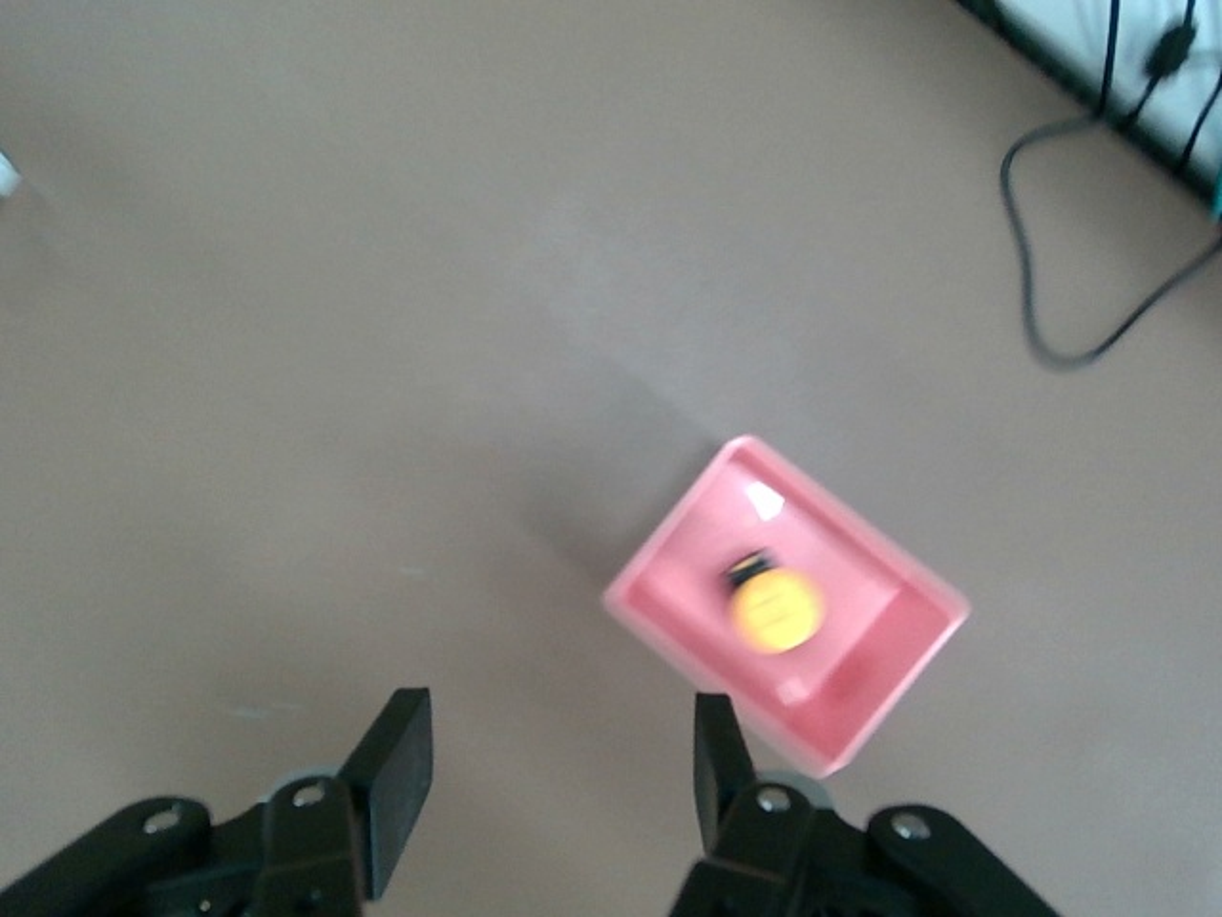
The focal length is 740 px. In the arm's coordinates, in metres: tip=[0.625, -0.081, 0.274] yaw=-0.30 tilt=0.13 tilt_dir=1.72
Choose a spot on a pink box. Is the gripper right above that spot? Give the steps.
Pink box: pixel (816, 698)
Where the gripper would land: (620, 562)
Gap right in the image ~ 0.112 m
Gap up in the image ~ -0.080 m
Image right, in the arm's axes = (cos(yaw), sin(yaw)) = (cos(-0.30), sin(-0.30)) = (0.955, -0.296)
Image up, in the arm's axes = (-sin(yaw), cos(yaw)) = (0.296, 0.955)
Move = gap right * image right + gap up * image up = 0.112 * (0.955, -0.296) + (-0.080) * (0.296, 0.955) = (0.083, -0.110) m
Target = tip + move = (0.625, -0.081) + (0.083, -0.110) = (0.708, -0.191) m
Length of the move = sqrt(0.083**2 + (-0.110)**2) = 0.138 m
Lined up (within 0.02 m)? 0.138 >= 0.02, so no
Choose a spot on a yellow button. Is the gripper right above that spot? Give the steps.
Yellow button: pixel (778, 602)
Where the gripper would land: (620, 562)
Gap right in the image ~ 0.079 m
Gap up in the image ~ -0.010 m
Image right, in the arm's axes = (cos(yaw), sin(yaw)) = (cos(-0.30), sin(-0.30)) = (0.955, -0.296)
Image up, in the arm's axes = (-sin(yaw), cos(yaw)) = (0.296, 0.955)
Move = gap right * image right + gap up * image up = 0.079 * (0.955, -0.296) + (-0.010) * (0.296, 0.955) = (0.072, -0.033) m
Target = tip + move = (0.625, -0.081) + (0.072, -0.033) = (0.697, -0.114) m
Length of the move = sqrt(0.072**2 + (-0.033)**2) = 0.079 m
Lined up (within 0.02 m)? 0.079 >= 0.02, so no
